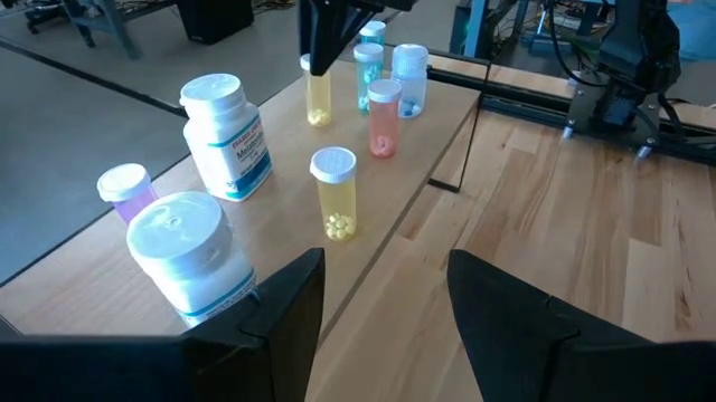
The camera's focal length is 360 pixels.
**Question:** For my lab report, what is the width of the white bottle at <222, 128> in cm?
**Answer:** 5.1

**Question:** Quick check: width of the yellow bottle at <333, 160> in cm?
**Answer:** 2.2

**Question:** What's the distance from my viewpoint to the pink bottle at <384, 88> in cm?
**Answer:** 27.6

